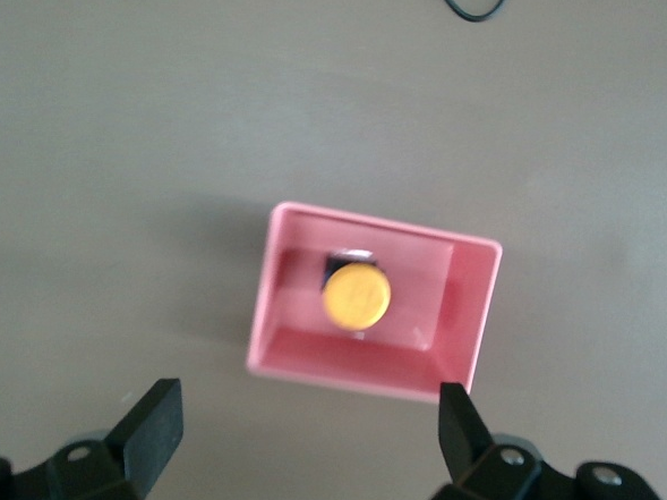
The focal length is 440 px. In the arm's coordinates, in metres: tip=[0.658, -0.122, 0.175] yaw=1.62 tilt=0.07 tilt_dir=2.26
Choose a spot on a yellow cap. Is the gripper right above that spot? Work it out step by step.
Yellow cap: pixel (356, 296)
Going straight down, the gripper lands at: (315, 293)
Gap right in the picture ≈ 0.024 m
Gap up in the picture ≈ 0.015 m
Picture right, in the arm's axes = (cos(yaw), sin(yaw)) = (cos(1.62), sin(1.62)) = (-0.049, 0.999)
Picture up, in the arm's axes = (-sin(yaw), cos(yaw)) = (-0.999, -0.049)
Move = gap right × picture right + gap up × picture up = 0.024 × (-0.049, 0.999) + 0.015 × (-0.999, -0.049) = (-0.016, 0.023) m
New position = tip + move = (0.658, -0.122) + (-0.016, 0.023) = (0.642, -0.099) m
Length of the move = √((-0.016)² + 0.023²) = 0.028 m
Lined up (within 0.02 m)? 0.028 ≥ 0.02, so no
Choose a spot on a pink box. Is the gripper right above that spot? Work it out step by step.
Pink box: pixel (476, 299)
Going straight down, the gripper lands at: (315, 293)
Gap right in the picture ≈ 0.107 m
Gap up in the picture ≈ 0.004 m
Picture right, in the arm's axes = (cos(yaw), sin(yaw)) = (cos(1.62), sin(1.62)) = (-0.049, 0.999)
Picture up, in the arm's axes = (-sin(yaw), cos(yaw)) = (-0.999, -0.049)
Move = gap right × picture right + gap up × picture up = 0.107 × (-0.049, 0.999) + 0.004 × (-0.999, -0.049) = (-0.009, 0.107) m
New position = tip + move = (0.658, -0.122) + (-0.009, 0.107) = (0.649, -0.015) m
Length of the move = √((-0.009)² + 0.107²) = 0.107 m
Lined up (within 0.02 m)? 0.107 ≥ 0.02, so no
